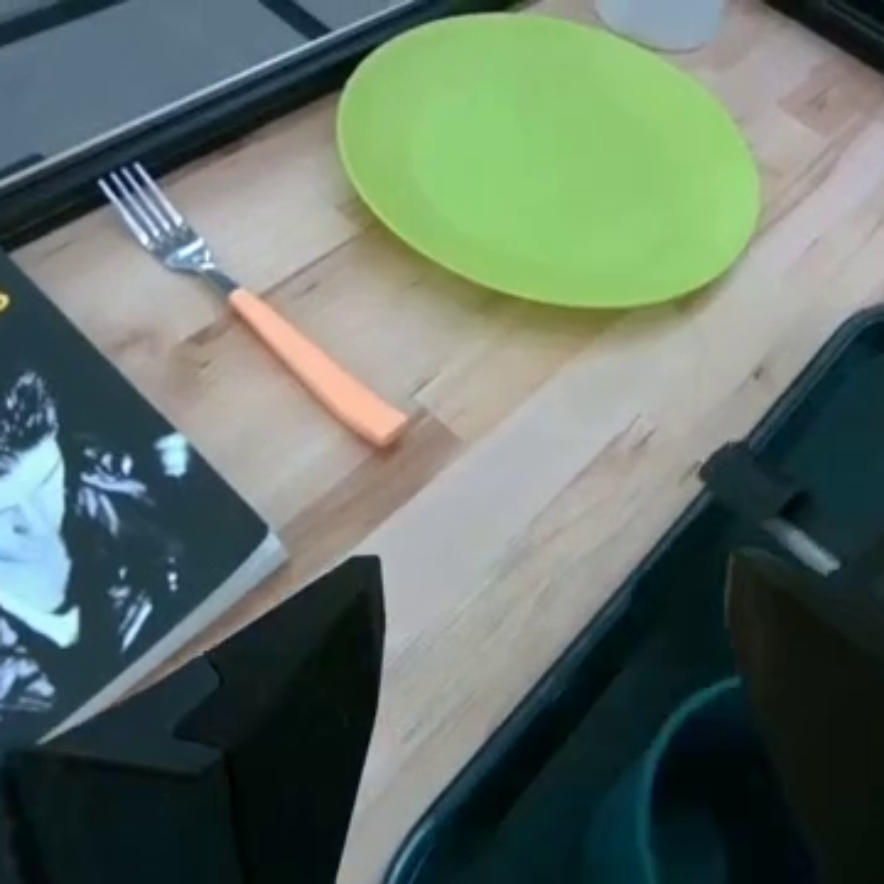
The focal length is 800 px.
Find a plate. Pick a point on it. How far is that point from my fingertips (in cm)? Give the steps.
Where the fingertips would meet: at (555, 590), depth: about 11.0 cm
Plate: at (548, 158), depth: about 48.8 cm
Ahead = object depth - fingertip depth = 48.8 - 11.0 = 37.8 cm
Right of the fingertips: about 3.1 cm
Down from the fingertips: about -19.9 cm
Distance = sqrt(ahead^2 + right^2 + down^2) = sqrt(37.8^2 + 3.1^2 + (-19.9)^2) = 42.8 cm
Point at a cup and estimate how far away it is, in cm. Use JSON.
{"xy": [688, 826], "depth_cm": 30.4}
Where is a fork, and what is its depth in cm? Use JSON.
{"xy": [165, 234], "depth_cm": 41.0}
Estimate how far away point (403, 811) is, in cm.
29.1
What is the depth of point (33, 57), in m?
1.93
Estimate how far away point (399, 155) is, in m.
0.46
